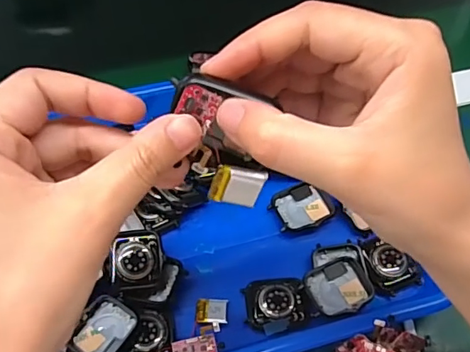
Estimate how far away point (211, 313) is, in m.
0.33
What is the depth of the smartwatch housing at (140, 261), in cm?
33.5
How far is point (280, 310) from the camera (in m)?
0.33
